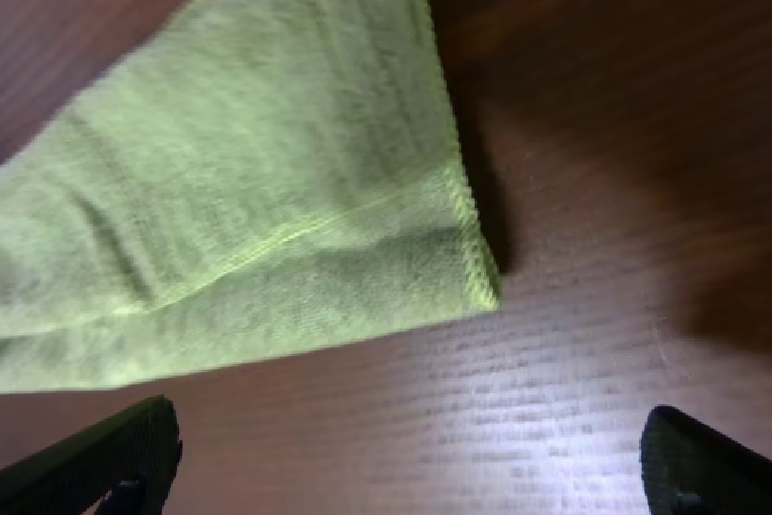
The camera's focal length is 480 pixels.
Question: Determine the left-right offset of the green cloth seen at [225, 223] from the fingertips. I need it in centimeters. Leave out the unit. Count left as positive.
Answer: 5.8

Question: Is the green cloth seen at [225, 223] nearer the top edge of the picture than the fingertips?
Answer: yes

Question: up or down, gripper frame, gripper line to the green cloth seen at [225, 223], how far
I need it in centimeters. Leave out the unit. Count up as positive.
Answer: 2.0

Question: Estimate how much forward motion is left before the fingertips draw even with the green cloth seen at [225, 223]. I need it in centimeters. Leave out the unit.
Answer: 7.1

